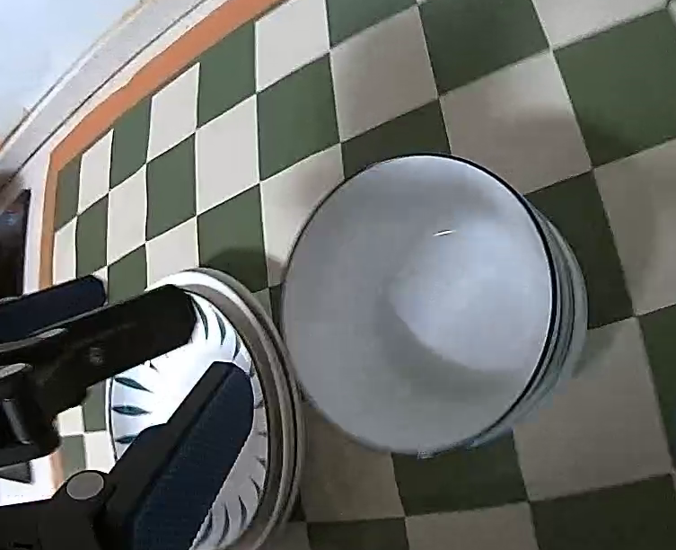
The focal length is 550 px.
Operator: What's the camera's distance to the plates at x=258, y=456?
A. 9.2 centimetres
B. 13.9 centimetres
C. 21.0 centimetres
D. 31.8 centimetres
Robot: D.
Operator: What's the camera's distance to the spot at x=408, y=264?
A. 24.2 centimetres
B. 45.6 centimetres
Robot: A.
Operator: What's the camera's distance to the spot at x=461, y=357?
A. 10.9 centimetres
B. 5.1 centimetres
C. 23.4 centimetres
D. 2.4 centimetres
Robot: C.
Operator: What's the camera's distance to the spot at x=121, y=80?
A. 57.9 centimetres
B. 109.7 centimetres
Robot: A.
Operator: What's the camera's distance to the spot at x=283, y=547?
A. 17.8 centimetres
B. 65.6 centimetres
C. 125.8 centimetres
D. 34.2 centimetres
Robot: D.
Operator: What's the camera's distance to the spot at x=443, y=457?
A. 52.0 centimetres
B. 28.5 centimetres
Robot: B.
